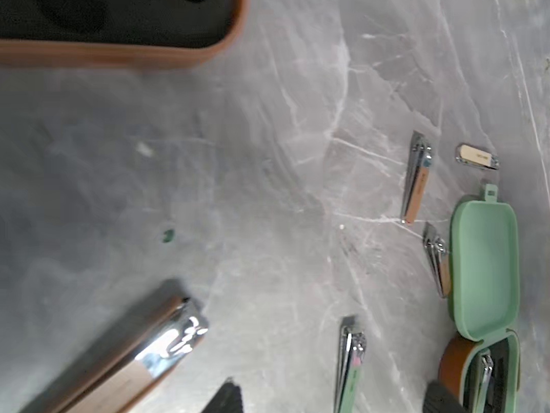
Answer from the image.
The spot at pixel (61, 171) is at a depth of 0.133 m.
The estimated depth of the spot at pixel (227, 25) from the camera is 0.140 m.
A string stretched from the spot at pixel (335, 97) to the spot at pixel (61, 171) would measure 0.128 m.
